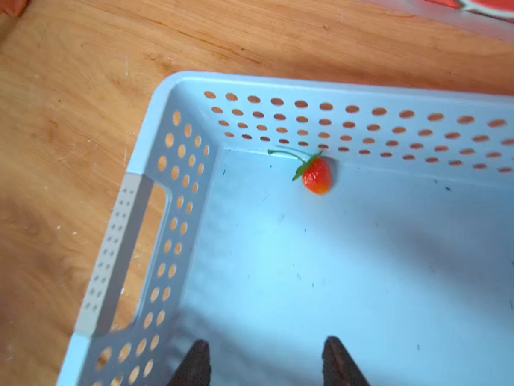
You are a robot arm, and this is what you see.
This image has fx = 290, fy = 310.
**Distance the end effector must still advance to draw level with the strawberry? Answer in a sentence.**
The strawberry lies ahead of the gripper tips, along the gripper axis, by 13.9 cm.

**Q: how far are the fingertips from the light-blue perforated plastic basket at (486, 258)? Answer in a sentence.**
The separation between the fingertips and the light-blue perforated plastic basket measures 17.9 cm.

**In this picture, the strawberry is left of the gripper or right? Answer in a sentence.**
Aligning the TCP with the strawberry requires a shift to the right.

